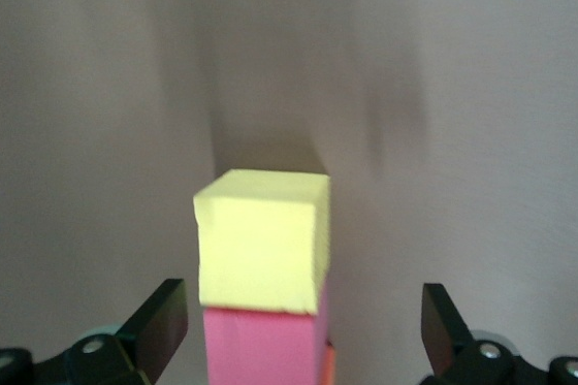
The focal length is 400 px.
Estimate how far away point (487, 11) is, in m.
0.21
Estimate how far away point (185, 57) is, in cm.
25.6
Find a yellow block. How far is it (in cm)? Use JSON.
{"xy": [263, 220], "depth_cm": 19.6}
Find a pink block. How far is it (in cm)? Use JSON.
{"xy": [261, 353], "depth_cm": 21.5}
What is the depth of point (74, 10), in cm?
26.8
